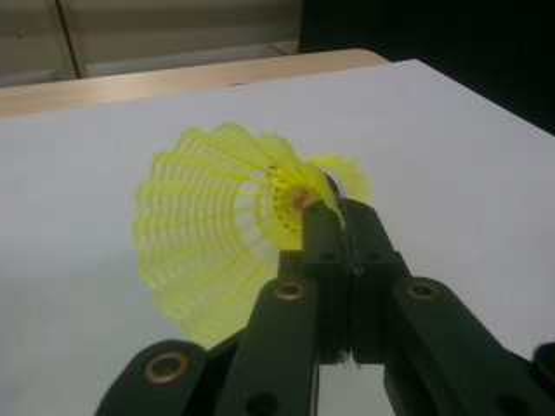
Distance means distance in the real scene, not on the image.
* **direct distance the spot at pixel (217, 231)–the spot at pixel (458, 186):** 230 mm
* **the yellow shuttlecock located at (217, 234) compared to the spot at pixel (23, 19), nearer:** the yellow shuttlecock located at (217, 234)
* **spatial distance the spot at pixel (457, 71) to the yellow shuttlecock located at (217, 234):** 759 mm
